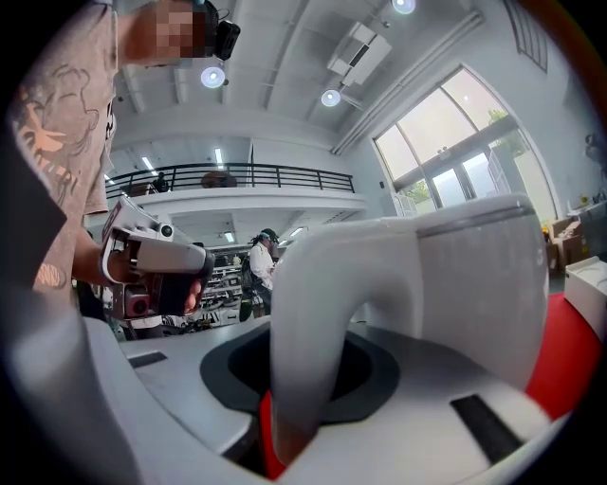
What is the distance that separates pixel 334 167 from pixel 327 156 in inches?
15.85

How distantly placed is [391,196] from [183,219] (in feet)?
13.991

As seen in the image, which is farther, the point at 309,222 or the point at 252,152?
the point at 309,222

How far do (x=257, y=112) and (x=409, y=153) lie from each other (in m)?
4.220

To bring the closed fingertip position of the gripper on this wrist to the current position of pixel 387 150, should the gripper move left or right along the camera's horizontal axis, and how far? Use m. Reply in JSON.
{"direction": "right", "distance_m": 2.222}

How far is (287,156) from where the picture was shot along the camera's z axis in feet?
11.391

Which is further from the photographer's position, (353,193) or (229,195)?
(353,193)

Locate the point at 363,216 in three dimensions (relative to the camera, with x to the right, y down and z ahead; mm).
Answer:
(1654, -668, 3734)

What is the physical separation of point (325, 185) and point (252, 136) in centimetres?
241.1

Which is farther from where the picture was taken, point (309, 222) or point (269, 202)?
point (309, 222)

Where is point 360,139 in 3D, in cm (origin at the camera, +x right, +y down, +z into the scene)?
(162.3, -287.4, 340.1)

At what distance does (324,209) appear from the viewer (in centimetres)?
350.7

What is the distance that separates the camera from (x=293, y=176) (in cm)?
344.2

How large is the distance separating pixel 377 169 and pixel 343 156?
1390mm

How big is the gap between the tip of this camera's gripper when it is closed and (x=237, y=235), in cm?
472.3

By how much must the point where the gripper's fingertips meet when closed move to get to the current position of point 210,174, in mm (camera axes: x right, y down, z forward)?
(-1980, -1454, 2448)

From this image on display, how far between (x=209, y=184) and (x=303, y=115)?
10.960 feet

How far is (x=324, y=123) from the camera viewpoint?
3.735 meters

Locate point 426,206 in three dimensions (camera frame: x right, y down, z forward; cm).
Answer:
(272.9, -75.1, 256.0)

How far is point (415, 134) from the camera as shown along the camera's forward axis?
7.765ft

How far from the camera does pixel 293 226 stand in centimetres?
451.2

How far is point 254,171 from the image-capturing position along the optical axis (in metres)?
3.044

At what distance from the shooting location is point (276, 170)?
123.67 inches

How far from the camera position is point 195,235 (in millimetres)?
3551
